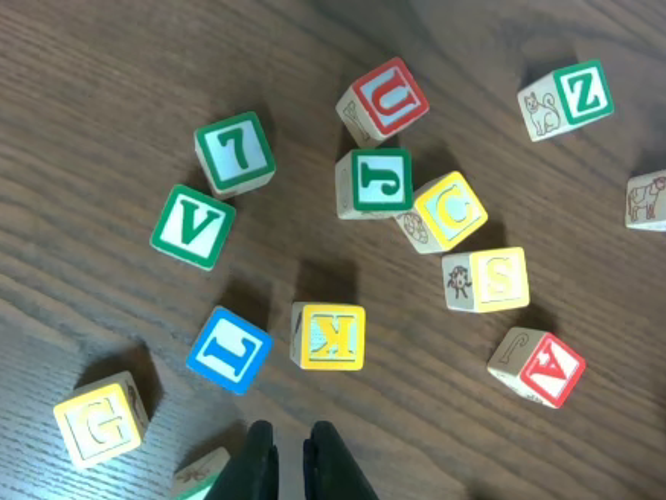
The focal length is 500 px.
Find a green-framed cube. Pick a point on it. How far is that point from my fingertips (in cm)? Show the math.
Where the fingertips would meet: pixel (282, 450), depth ≈ 9.5 cm
Green-framed cube: pixel (233, 153), depth ≈ 22.4 cm
Forward = object depth − fingertip depth = 22.4 − 9.5 = 12.9 cm
Right of the fingertips ≈ -2.3 cm
Down from the fingertips ≈ -8.9 cm
Total distance = √(forward² + right² + down²) = √(12.9² + (-2.3)² + (-8.9)²) = 15.8 cm
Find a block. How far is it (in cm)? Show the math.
Position in the image: (383, 104)
Edge pixels: (346, 125), (414, 82)
Size in the image = √((414 − 346)² + (125 − 82)²) = 80 px
Physical size ≈ 3.9 cm
Depth = focal length × physical size / size in the image = 500 × 3.9 / 80 = 24.4 cm
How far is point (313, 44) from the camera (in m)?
0.262
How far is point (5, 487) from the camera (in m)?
0.234
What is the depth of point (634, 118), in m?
0.293
